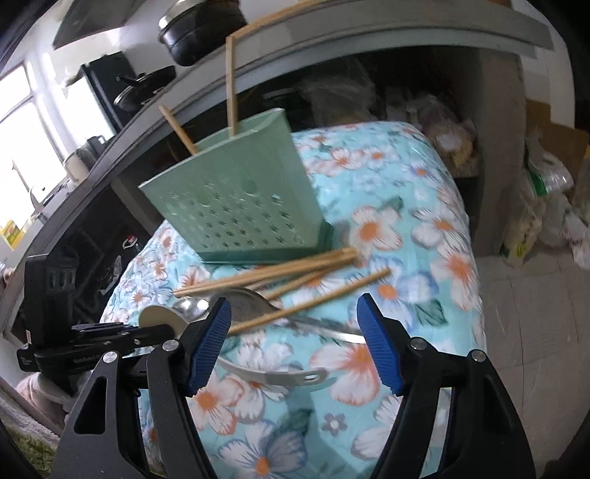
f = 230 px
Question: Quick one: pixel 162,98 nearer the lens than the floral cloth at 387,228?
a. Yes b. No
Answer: b

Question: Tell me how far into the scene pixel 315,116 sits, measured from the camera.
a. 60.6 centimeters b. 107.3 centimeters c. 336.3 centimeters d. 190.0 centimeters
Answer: a

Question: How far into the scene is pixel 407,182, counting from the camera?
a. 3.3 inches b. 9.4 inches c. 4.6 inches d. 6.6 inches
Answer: b

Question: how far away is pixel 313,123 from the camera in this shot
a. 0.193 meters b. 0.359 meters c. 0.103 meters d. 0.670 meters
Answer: d

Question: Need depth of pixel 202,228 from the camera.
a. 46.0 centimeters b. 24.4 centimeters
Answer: b

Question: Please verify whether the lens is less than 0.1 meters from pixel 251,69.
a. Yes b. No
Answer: b

